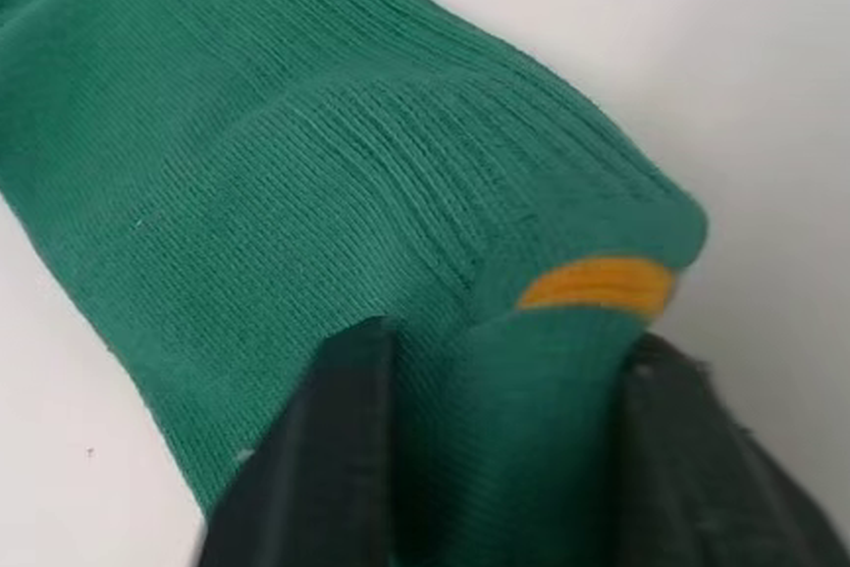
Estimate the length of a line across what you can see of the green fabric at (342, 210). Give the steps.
Physical size ≈ 7.5 cm
Edges: (136, 383), (528, 57)
Apparent size = √((528 - 136)² + (383 - 57)²) = 510 px
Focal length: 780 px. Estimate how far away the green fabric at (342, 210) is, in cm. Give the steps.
Distance from the camera = focal length × physical size / apparent size = 780 × 7.5 / 510 = 11.5 cm
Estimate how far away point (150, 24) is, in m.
0.14
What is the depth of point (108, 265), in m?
0.12
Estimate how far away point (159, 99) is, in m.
0.13
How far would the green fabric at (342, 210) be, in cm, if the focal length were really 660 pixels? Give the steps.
Distance from the camera = focal length × physical size / apparent size = 660 × 7.5 / 510 = 9.7 cm
